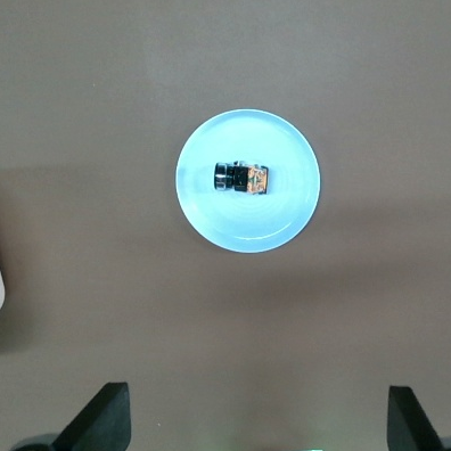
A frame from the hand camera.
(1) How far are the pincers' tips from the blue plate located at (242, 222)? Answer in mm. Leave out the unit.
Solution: 438
